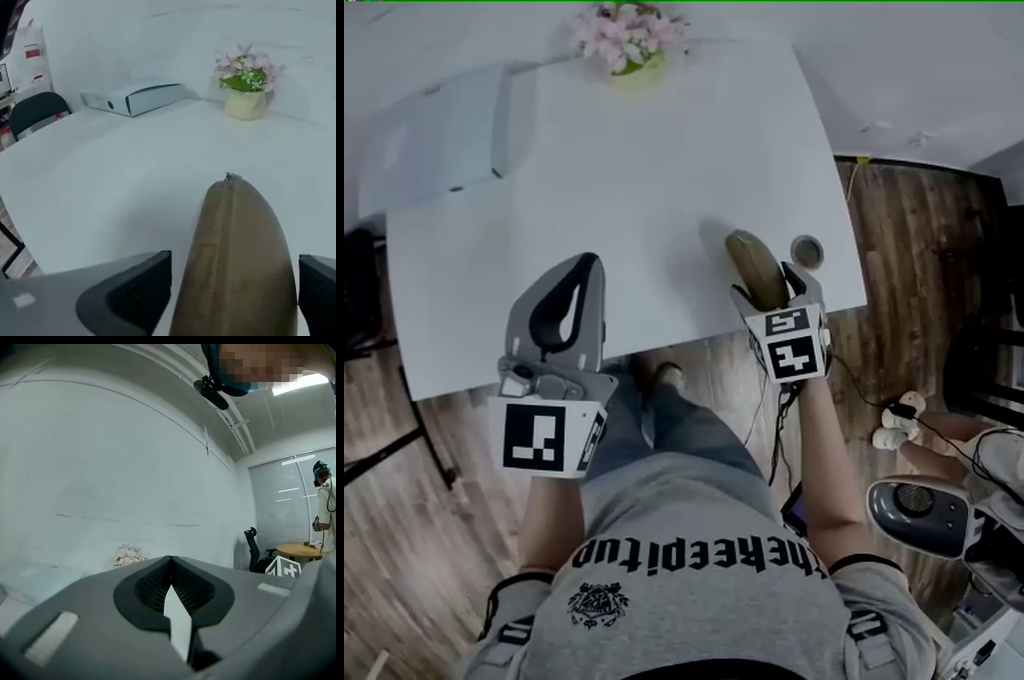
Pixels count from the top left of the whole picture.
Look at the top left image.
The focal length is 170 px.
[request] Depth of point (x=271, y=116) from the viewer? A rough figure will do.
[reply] 43 centimeters
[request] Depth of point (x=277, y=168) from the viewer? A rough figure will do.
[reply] 24 centimeters
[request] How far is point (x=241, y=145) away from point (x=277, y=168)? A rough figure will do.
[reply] 10 centimeters
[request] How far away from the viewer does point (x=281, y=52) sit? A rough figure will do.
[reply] 35 centimeters
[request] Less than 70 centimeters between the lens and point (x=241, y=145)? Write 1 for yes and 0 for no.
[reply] 1
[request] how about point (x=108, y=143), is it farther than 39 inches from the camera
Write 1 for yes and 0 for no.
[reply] 0
